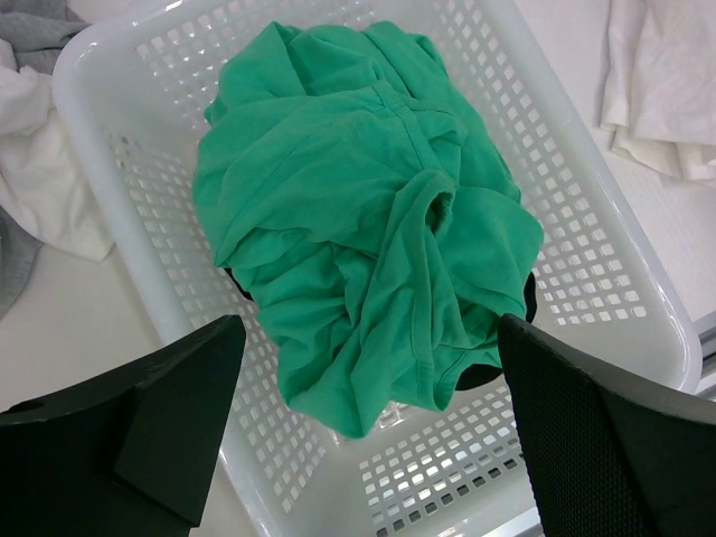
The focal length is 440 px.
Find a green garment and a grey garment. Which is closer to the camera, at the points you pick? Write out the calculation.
Green garment: at (356, 195), depth ≈ 21.0 cm
Grey garment: at (38, 27), depth ≈ 31.0 cm
Comparison: 21.0 < 31.0
Closer to the camera: green garment
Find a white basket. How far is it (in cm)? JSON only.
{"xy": [135, 81], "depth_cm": 27.5}
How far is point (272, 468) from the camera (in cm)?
24.6
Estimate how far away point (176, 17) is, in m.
0.255
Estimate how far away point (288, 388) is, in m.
0.256
